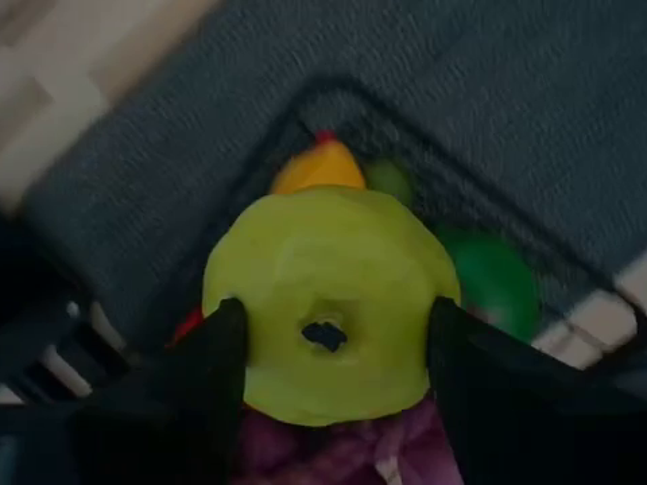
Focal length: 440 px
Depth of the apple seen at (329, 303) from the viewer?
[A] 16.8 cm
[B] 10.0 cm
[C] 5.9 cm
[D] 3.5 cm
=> [B]
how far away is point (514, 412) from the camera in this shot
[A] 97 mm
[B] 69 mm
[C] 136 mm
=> [B]
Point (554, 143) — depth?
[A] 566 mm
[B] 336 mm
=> [B]
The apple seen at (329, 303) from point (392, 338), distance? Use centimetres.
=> 1.7 cm
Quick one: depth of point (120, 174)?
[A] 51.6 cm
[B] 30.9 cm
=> [B]
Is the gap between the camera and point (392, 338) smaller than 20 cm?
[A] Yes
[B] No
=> [A]
